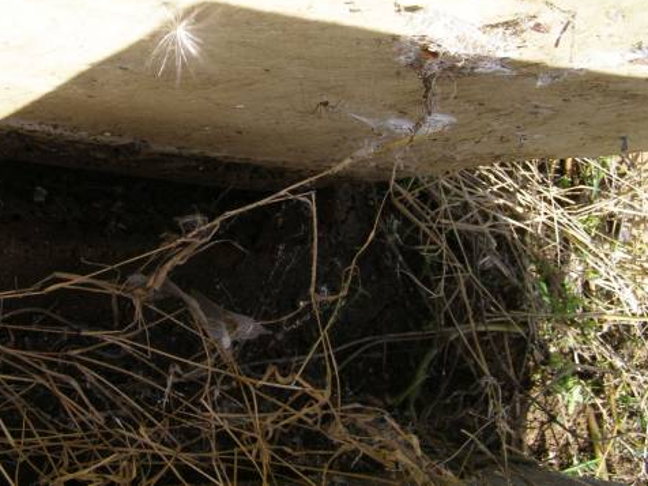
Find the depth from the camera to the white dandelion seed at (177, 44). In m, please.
Approximately 0.461 m.
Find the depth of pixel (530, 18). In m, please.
Approximately 0.465 m.
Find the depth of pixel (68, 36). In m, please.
Approximately 0.452 m.
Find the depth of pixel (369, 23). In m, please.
Approximately 0.457 m.
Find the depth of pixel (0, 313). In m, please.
Approximately 0.581 m.
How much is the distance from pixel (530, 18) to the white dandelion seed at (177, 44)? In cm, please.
Approximately 13.1 cm.
